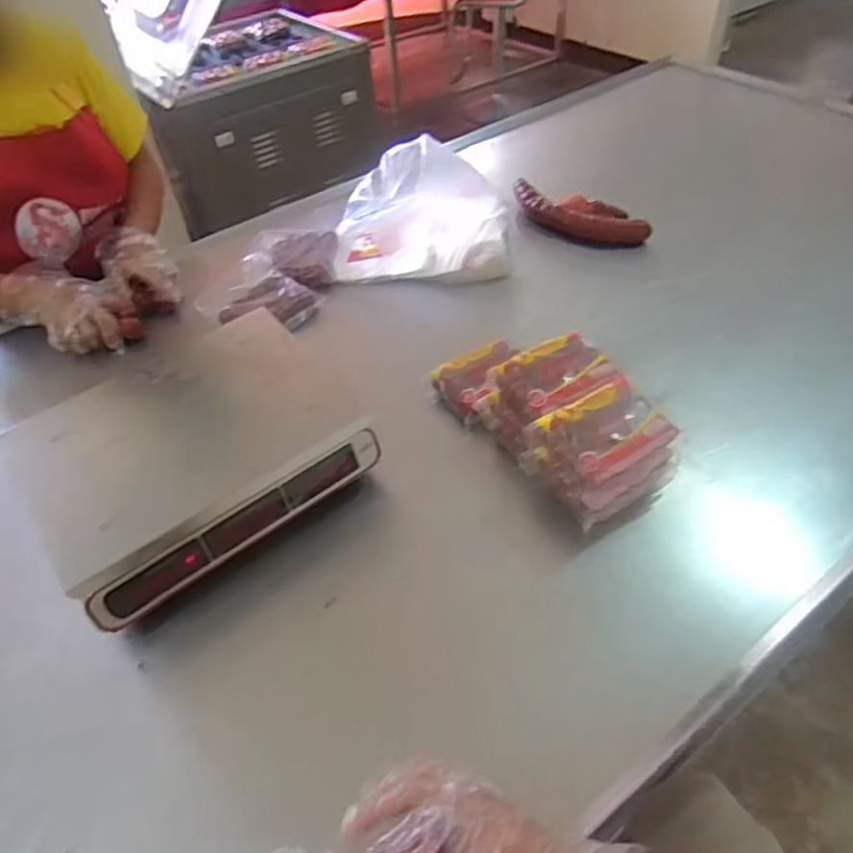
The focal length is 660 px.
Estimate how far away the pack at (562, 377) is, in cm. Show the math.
Opposite edges: (502, 399), (599, 350)
Real span ≈ 12.9 cm
Apparent span = sqrt((599 - 502)^2 + (399 - 350)^2) = 109 px
Depth = focal length * real span / apparent span = 660 * 12.9 / 109 = 78.1 cm
